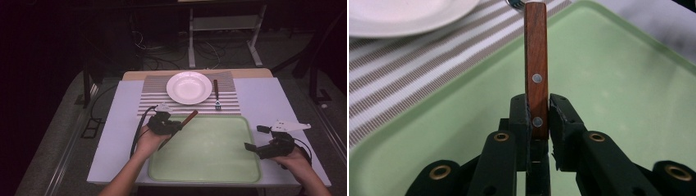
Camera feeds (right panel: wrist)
camera depth of the riveted handle at column 535, row 61 = 3.9 inches
pixel column 616, row 89 camera distance = 8.5 inches
depth to pixel column 368, row 87 = 6.3 inches
closer to viewer pixel column 467, row 75 vs pixel column 419, row 8 = pixel column 467, row 75
the riveted handle at column 535, row 61 ↔ pixel column 410, row 33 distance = 5.0 inches
distance between pixel column 419, row 8 and pixel column 578, row 120 = 9.2 inches
